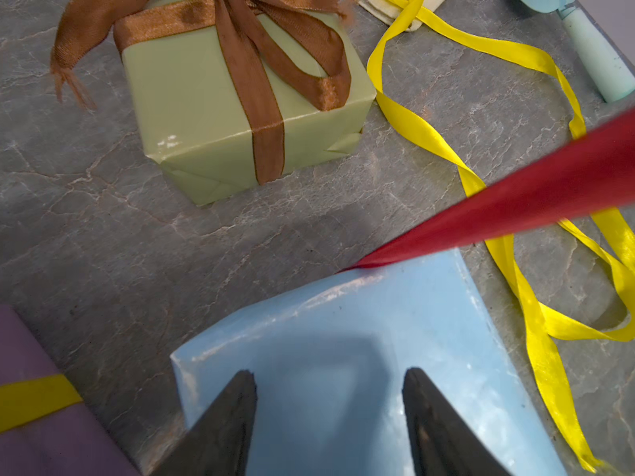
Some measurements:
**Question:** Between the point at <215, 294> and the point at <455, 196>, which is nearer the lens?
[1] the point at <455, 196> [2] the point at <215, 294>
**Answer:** 2

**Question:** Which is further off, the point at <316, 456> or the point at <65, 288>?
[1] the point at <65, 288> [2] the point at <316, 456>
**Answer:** 1

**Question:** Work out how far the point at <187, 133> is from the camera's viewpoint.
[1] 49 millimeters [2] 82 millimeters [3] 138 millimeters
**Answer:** 3

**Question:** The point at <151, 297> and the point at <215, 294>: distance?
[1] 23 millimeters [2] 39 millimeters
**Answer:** 2

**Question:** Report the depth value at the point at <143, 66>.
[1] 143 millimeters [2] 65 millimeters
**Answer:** 1

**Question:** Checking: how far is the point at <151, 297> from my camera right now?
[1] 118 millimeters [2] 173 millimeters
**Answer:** 2

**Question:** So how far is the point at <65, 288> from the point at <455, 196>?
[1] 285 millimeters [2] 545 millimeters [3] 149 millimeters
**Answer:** 1

